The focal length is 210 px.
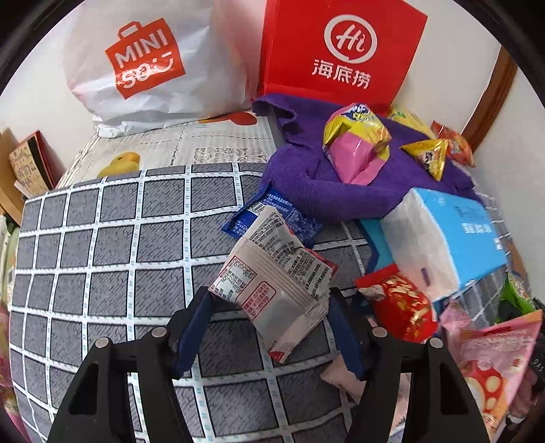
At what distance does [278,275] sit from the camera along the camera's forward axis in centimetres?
10.8

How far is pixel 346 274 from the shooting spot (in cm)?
14.4

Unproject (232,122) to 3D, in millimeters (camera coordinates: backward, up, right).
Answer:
(-252, 154, -50)

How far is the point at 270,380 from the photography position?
100 mm

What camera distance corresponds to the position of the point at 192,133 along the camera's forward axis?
0.23 metres

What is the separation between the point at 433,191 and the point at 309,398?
180 millimetres

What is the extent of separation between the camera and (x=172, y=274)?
127 millimetres

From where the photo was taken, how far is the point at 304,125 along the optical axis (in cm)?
26.2

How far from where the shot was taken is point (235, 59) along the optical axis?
7.98 inches

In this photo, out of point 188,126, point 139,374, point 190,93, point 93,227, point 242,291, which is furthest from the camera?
point 188,126

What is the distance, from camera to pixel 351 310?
0.286ft

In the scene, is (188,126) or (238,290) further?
(188,126)

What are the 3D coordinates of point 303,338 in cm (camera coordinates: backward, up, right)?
(-10.9, -5.8, 2.0)

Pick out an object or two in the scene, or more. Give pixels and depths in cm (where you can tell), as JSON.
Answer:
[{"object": "white plastic bag", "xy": [136, 61]}, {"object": "blue packet", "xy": [300, 225], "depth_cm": 14.8}, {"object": "grey checked bedcover", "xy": [102, 256], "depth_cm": 12.3}, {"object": "red packet", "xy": [402, 307], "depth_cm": 11.0}, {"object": "white snack packet", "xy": [273, 283], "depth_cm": 10.8}]

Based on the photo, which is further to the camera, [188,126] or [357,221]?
[188,126]

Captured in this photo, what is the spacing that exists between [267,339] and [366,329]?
57mm

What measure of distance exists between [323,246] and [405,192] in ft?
0.30

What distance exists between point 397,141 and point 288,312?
1.171ft
